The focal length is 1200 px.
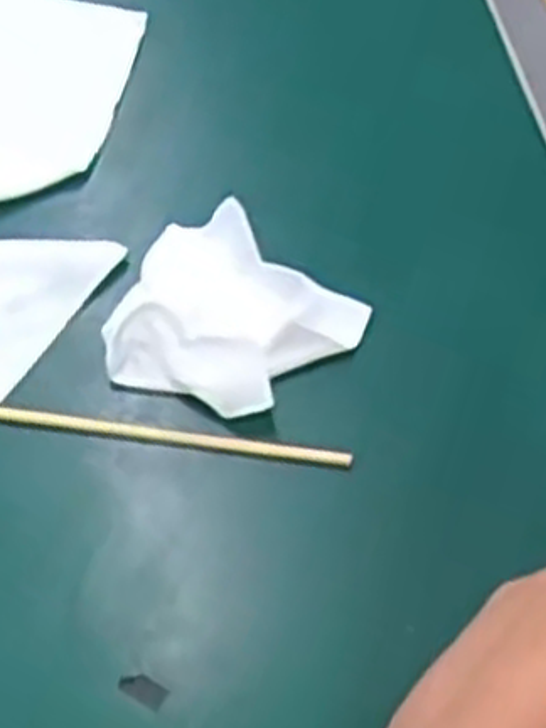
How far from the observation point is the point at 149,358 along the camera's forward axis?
11.23 inches

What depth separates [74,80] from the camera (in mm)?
323

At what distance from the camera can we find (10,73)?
12.78 inches

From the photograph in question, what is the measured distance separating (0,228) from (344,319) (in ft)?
0.294

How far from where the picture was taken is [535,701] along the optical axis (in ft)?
0.589

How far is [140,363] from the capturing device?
28.6cm

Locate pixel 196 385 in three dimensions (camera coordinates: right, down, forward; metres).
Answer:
(-0.018, 0.005, 0.280)

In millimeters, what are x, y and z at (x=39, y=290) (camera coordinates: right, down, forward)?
(-57, -18, 295)

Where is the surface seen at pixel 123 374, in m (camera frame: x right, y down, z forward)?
(-0.035, 0.002, 0.286)

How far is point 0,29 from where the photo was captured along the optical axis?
33.1 centimetres

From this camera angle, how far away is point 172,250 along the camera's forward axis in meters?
0.298

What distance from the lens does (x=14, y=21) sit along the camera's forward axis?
332 mm

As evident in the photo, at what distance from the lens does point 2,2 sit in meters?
0.335
